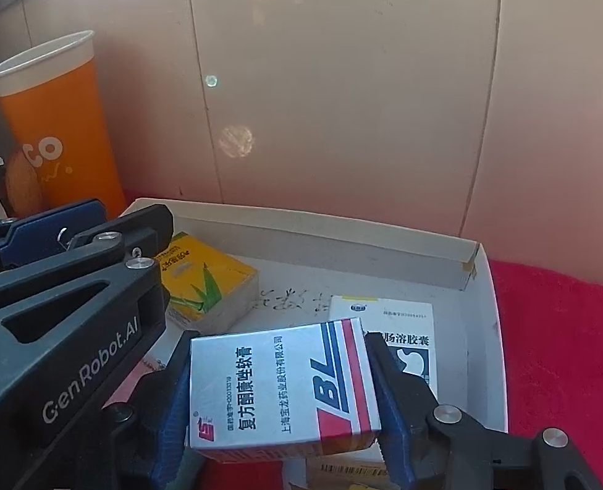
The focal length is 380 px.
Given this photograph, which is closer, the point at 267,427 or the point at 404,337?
the point at 267,427

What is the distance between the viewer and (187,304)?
0.667ft

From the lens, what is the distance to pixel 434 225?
0.896ft

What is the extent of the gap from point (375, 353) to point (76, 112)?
0.24m

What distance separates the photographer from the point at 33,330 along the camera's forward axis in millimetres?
62

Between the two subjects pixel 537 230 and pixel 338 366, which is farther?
pixel 537 230

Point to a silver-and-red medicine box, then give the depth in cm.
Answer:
(280,385), 9.0 cm

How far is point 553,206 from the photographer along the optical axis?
228 millimetres

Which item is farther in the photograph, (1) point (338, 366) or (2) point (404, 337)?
(2) point (404, 337)

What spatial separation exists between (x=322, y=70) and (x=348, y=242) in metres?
0.11

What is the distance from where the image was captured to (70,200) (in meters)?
0.25

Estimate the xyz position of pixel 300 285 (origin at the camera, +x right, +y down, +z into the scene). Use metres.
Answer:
(-0.001, 0.027, 0.255)

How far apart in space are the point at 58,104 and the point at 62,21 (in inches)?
4.62

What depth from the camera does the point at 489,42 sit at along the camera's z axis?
181 millimetres

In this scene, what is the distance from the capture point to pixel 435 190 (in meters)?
0.26

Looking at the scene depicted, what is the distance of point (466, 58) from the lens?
0.631 feet

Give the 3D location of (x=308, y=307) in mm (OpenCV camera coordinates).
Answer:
(5, 40, 242)

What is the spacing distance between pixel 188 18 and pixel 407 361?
9.86 inches
